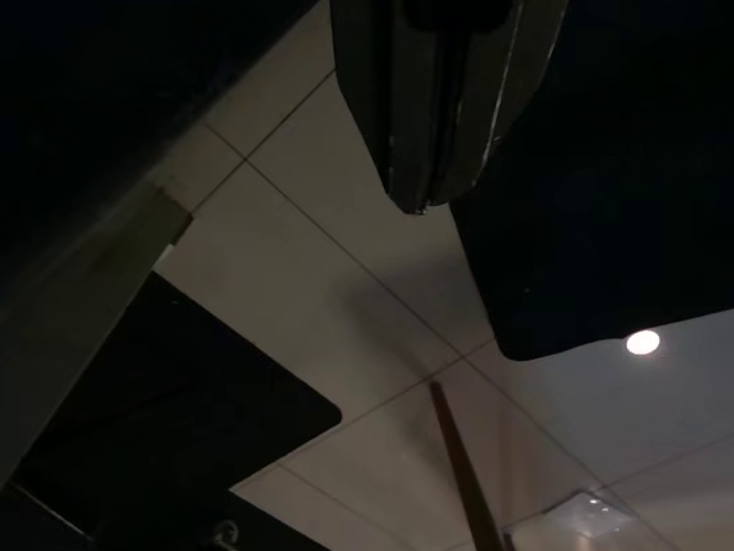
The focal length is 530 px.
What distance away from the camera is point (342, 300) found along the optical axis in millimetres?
855

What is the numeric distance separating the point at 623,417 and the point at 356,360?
50.2 centimetres

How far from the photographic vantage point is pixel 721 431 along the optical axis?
0.966 meters

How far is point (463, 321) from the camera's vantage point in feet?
2.837

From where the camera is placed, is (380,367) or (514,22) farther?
(380,367)

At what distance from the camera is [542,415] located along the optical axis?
966mm

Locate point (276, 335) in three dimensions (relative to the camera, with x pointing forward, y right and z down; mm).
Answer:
(884, -153, 100)

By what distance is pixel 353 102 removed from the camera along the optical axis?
0.085 metres

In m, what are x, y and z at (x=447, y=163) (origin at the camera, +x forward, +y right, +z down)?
(0.084, 0.013, -0.018)

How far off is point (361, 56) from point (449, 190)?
0.103 ft

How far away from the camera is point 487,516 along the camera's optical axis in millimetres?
835

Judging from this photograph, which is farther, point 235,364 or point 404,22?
point 235,364

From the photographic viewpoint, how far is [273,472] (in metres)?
1.095

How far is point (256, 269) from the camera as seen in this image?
83.5cm

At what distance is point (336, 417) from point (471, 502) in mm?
279

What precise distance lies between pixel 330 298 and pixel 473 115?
0.785m

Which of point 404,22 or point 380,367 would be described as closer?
point 404,22

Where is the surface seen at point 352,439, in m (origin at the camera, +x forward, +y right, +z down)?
(1.016, -0.028, 0.317)

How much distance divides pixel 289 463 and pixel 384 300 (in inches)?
17.52

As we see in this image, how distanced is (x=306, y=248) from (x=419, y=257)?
6.92 inches

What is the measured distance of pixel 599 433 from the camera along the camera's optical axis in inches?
38.82
